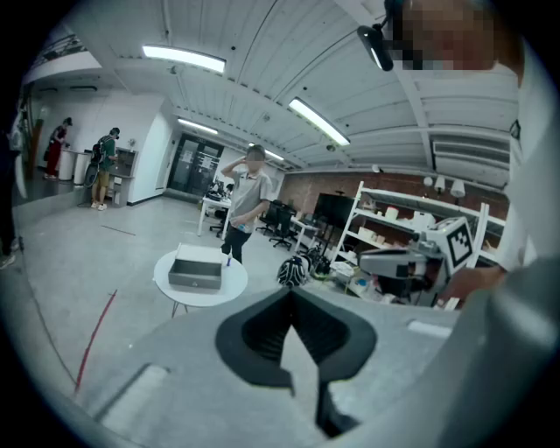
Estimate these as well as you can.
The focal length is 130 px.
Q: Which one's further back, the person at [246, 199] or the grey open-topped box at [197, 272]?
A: person
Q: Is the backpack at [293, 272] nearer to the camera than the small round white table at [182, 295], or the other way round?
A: small round white table
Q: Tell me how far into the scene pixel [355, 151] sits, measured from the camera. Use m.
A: 2.78
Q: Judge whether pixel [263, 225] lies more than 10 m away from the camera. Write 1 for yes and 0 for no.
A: 0
